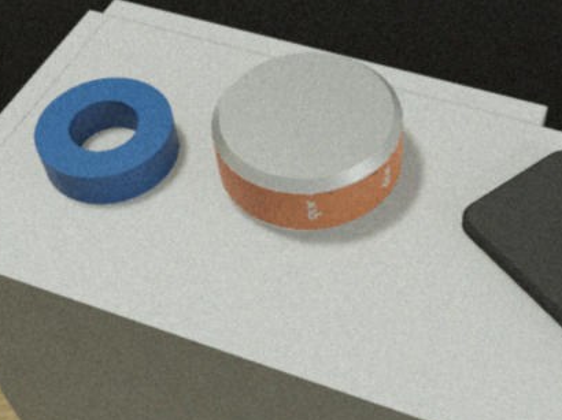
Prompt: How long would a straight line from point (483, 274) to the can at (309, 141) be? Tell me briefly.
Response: Roughly 93 mm.

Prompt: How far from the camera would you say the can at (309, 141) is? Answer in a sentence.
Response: I'd estimate 408 mm.

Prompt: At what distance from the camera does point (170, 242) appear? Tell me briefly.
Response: Looks like 424 mm.

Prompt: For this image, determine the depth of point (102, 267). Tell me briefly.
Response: Estimated at 419 mm.

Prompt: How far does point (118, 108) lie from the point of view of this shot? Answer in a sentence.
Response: It's 459 mm away.

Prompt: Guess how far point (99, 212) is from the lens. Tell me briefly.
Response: 438 mm, roughly.

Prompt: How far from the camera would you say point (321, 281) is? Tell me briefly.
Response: 405 mm or so.

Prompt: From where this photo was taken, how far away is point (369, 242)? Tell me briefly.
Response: Estimated at 416 mm.

